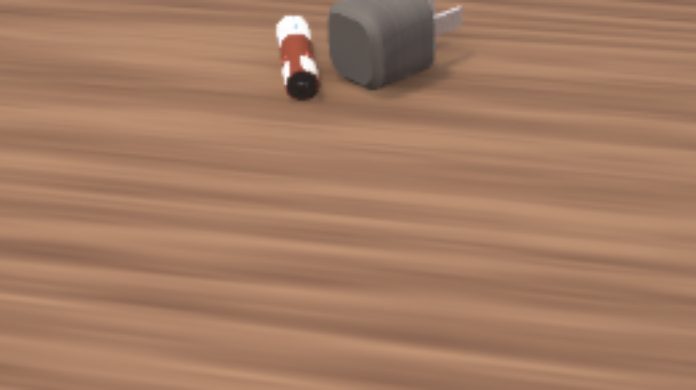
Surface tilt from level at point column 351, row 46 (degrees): 90
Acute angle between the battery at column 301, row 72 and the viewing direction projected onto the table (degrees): 4
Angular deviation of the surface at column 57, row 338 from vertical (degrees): 90
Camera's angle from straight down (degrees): 61
